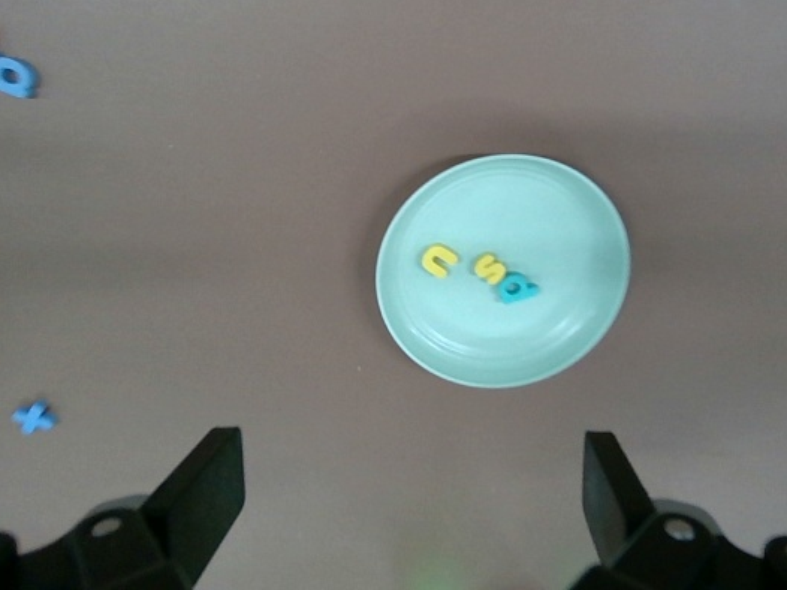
The green plate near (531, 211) lies ahead of the gripper tips, along the gripper axis, by 0.30 m.
For the fingers to line up with the green plate, the hand should shift 0.07 m to the right.
